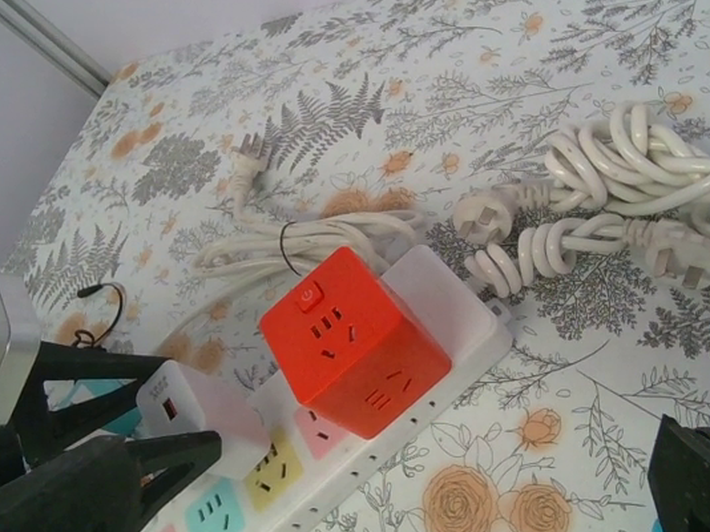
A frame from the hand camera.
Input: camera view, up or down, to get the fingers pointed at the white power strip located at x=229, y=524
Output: down
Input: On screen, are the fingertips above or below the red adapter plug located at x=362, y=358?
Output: below
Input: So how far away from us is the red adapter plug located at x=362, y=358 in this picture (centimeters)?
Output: 24 cm
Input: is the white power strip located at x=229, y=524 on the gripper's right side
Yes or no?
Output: no
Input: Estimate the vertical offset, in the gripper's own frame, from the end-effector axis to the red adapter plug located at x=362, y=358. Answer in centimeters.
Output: down: 7 cm
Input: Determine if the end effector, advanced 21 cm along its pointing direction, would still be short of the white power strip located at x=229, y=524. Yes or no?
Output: no
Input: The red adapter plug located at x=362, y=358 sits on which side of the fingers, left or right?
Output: left
